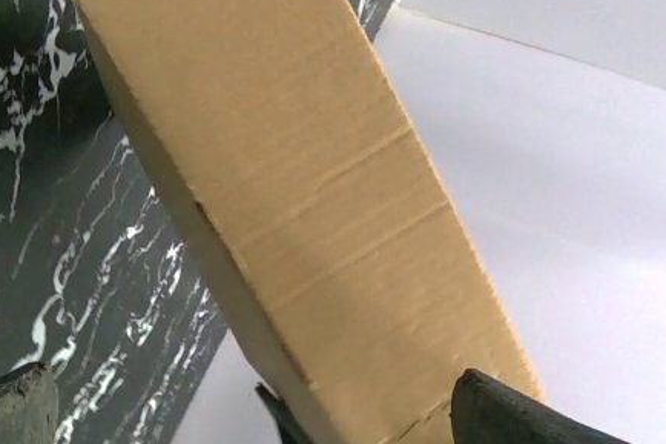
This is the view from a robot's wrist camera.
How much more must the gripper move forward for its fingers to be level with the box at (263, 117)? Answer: 6.6 cm
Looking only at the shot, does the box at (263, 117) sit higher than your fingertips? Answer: yes
